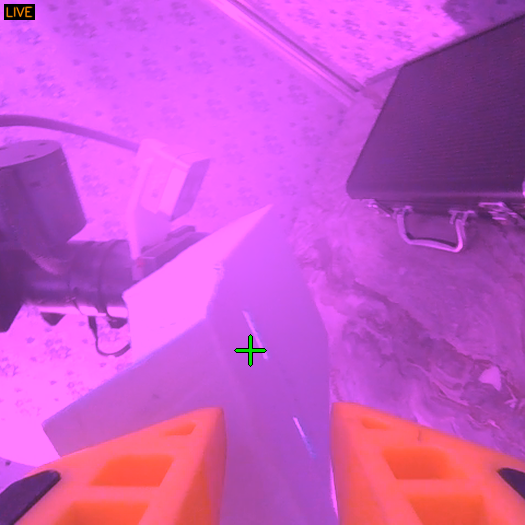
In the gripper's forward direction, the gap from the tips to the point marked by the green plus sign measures 0.030 metres.
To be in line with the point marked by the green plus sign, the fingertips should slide 0.007 metres left.
